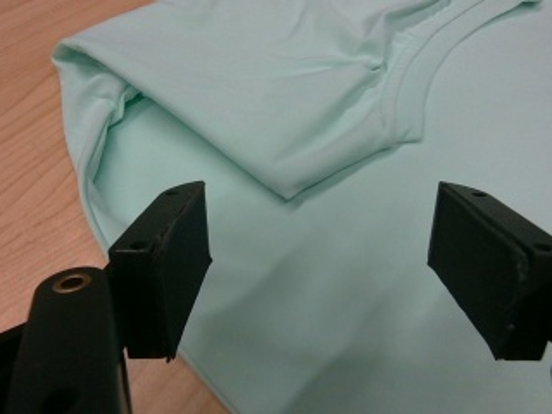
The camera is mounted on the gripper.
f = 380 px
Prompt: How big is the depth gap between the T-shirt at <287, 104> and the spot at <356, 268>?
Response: 1.4 inches.

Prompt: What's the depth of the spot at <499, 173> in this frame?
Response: 5.8 inches.

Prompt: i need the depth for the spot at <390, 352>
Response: 4.6 inches.

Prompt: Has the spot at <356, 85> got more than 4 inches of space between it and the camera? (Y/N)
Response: Y.

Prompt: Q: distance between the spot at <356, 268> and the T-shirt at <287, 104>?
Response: 3.1 inches.

